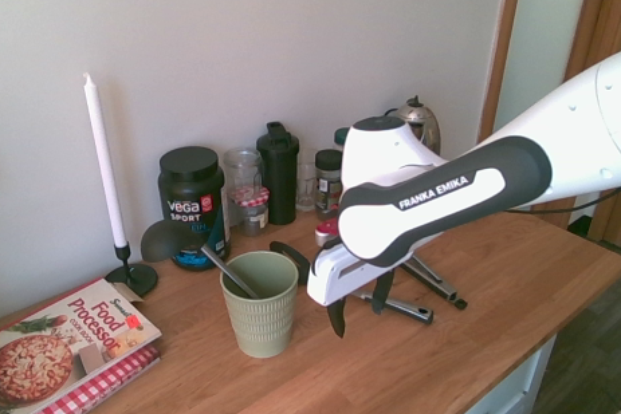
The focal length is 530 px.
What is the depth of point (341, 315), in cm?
80.6
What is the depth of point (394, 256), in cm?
58.7
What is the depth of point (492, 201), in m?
0.488
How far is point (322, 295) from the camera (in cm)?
74.4
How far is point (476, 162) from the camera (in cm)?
48.9
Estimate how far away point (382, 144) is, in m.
0.664
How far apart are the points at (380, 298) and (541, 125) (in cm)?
46.5
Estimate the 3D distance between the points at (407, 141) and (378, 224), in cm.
14.1
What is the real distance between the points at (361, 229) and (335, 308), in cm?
24.6
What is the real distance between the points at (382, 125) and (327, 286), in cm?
23.4
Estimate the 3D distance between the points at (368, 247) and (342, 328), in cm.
27.3
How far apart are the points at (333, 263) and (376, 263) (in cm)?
13.0
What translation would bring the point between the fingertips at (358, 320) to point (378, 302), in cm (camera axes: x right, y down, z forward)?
3.4, -2.9, 0.7
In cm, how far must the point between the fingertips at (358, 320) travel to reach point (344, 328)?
4.8
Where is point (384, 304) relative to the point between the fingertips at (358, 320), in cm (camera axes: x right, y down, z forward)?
4.3, -2.5, 0.7
